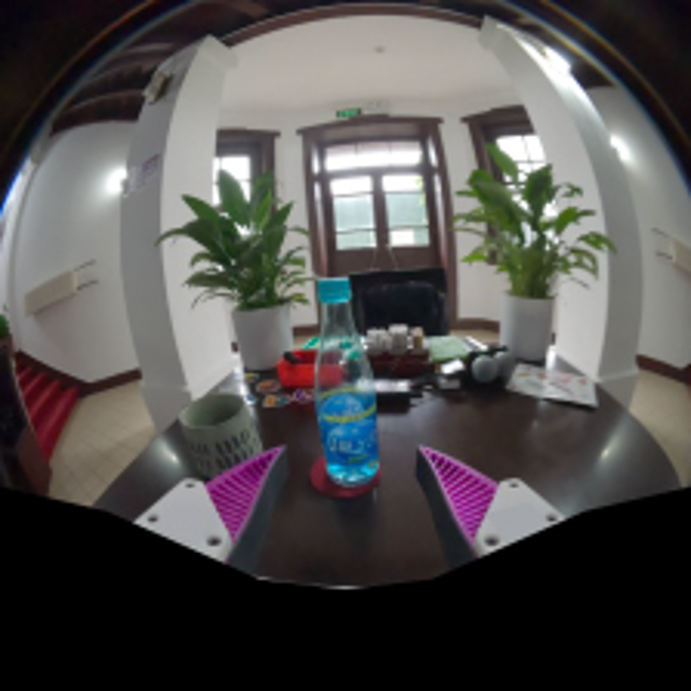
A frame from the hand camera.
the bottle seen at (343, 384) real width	56 mm
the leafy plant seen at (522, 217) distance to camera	506 mm
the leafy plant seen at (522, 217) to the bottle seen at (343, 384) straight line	620 mm
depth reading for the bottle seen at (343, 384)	247 mm
